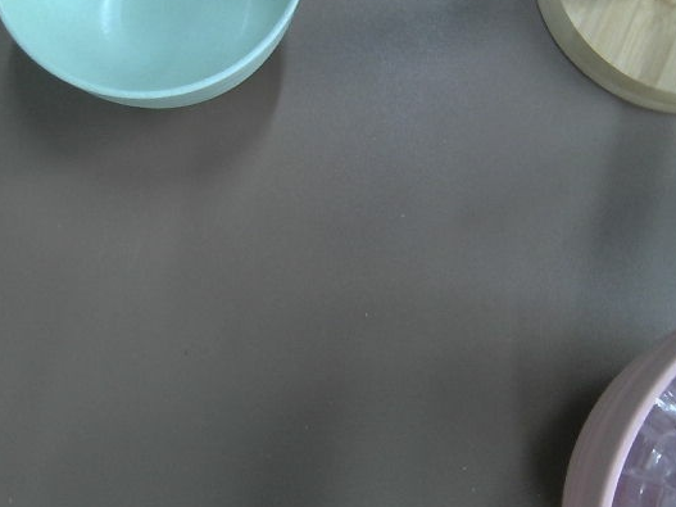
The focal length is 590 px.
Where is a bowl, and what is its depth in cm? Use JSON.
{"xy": [143, 27], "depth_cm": 29.5}
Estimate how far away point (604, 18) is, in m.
0.288
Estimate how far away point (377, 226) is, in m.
0.288
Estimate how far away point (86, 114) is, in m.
0.295
